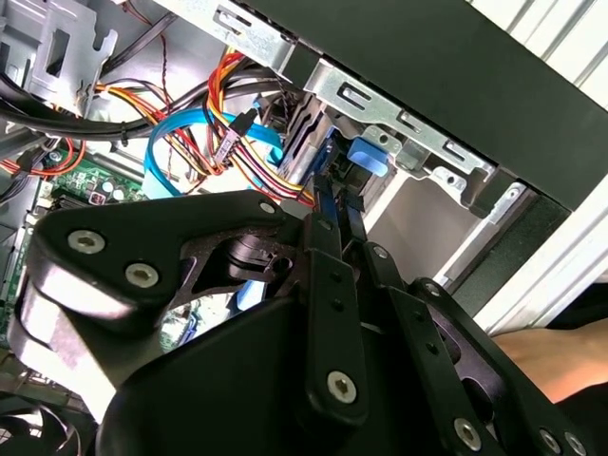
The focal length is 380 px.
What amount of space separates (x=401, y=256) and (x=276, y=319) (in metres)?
0.18

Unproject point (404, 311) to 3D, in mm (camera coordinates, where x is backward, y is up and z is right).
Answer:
(-94, -21, 25)

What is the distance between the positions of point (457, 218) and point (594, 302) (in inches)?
15.49

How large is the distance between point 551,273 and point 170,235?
43.3 cm

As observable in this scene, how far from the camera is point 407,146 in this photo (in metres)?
0.16

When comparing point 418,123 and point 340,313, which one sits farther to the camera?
point 418,123

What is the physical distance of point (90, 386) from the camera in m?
0.06

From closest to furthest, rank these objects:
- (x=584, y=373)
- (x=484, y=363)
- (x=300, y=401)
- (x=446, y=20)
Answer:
(x=300, y=401), (x=484, y=363), (x=446, y=20), (x=584, y=373)

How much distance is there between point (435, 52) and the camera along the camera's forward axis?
0.412ft

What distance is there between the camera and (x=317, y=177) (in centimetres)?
15.6

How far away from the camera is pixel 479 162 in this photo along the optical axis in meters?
0.15

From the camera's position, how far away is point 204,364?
6.5cm

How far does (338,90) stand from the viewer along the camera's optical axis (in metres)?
0.13

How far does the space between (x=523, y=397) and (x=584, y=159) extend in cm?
10.8

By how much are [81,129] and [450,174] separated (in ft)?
0.68

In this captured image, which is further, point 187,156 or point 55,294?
point 187,156

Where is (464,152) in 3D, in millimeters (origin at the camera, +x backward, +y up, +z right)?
(-146, 29, 63)

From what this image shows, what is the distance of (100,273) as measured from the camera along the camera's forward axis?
0.06 m

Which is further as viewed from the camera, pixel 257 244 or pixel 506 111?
pixel 506 111

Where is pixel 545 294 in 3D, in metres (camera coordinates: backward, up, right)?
(-0.410, -0.076, 0.268)

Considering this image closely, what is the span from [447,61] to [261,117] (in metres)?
0.18

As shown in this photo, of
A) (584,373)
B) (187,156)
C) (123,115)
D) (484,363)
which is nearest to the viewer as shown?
(484,363)

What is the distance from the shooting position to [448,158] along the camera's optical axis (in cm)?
14.8
